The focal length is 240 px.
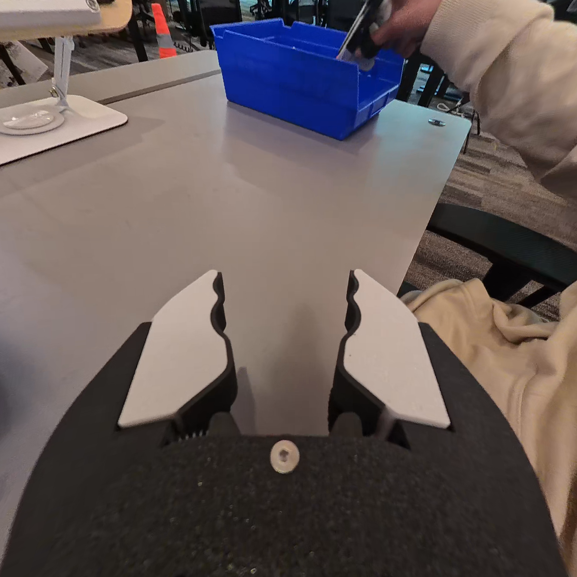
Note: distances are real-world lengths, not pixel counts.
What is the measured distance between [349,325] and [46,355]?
0.214m

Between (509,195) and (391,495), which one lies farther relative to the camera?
(509,195)

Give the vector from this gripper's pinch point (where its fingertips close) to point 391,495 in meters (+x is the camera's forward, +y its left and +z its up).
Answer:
(-0.100, -0.020, -0.047)

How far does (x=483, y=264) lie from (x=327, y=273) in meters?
1.483

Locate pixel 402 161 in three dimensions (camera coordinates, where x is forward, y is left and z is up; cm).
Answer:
(39.3, -18.6, 20.6)

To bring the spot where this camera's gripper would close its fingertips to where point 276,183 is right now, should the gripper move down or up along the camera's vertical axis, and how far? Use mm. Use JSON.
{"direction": "up", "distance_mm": 132}

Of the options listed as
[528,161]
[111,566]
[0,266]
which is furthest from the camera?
[528,161]

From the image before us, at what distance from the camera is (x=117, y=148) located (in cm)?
35.0

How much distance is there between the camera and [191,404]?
0.062 m

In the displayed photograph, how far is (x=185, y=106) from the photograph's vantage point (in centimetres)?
46.0

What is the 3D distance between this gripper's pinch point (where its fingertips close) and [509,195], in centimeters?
238.7

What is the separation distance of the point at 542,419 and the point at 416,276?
1.133 metres

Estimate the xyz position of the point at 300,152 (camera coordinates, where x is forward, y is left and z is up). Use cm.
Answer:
(38.7, -1.9, 21.8)

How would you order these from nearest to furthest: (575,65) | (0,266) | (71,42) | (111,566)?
(111,566) → (0,266) → (575,65) → (71,42)

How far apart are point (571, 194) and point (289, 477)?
1.773 feet

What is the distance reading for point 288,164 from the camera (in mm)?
361

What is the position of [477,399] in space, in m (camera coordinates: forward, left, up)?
(0.064, -0.050, -0.029)

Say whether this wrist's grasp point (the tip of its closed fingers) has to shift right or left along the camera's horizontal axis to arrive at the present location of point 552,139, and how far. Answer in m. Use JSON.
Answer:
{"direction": "right", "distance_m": 0.348}

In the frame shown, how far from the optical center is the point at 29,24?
256 millimetres

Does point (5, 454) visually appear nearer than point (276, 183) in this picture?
Yes

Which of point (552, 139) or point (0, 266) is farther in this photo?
point (552, 139)

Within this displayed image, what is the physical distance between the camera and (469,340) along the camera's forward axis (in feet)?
0.979

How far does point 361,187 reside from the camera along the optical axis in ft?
1.106

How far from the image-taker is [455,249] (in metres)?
1.372

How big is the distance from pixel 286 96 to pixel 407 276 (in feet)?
3.448

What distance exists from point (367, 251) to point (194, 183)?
23.4 centimetres

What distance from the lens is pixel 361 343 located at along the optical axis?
0.264 ft
